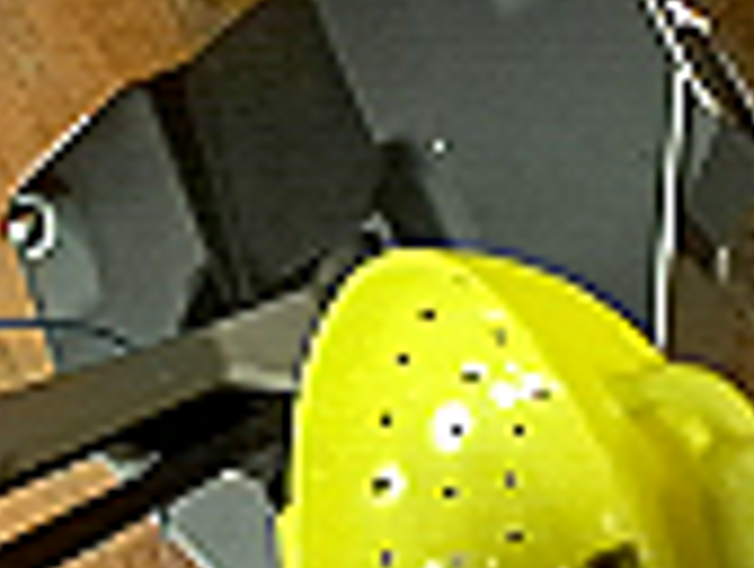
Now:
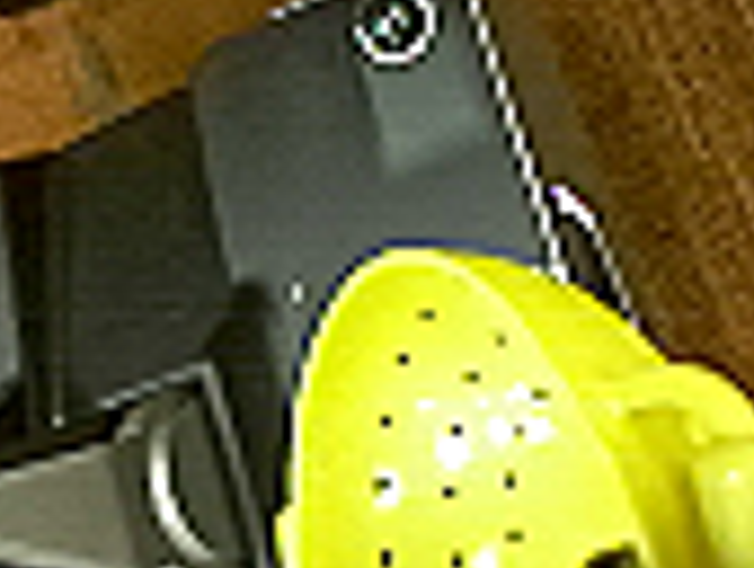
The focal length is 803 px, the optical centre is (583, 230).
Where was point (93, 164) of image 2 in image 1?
[223, 67]
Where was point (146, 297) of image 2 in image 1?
[301, 177]
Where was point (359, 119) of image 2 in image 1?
out of view
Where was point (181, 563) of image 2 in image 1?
hidden
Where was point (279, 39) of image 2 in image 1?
out of view
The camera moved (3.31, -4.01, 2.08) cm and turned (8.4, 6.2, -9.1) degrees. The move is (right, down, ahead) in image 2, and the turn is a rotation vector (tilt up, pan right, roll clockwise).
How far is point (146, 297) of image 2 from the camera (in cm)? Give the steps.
Same point in image 1: (301, 177)
Lens distortion: small
Corrected for the turn = (301, 177) rotated by (-8.4, -6.2, 9.1) degrees = (204, 242)
Parallax in x = 204 − 146 = 58 px
Pixels from centre = 204 − 583 = -379 px
Depth = (focal length × move right − pixels from centre × move ahead) ÷ parallax = (803 × 3.31 − (-379) × 2.08) ÷ 58 = (2657.93 − (-788.32)) ÷ 58 = 3446.25 ÷ 58 = 59.4 cm
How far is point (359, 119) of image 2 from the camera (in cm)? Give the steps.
Same point in image 1: out of view, so can't triangulate
Depth ≈ 53.0 cm
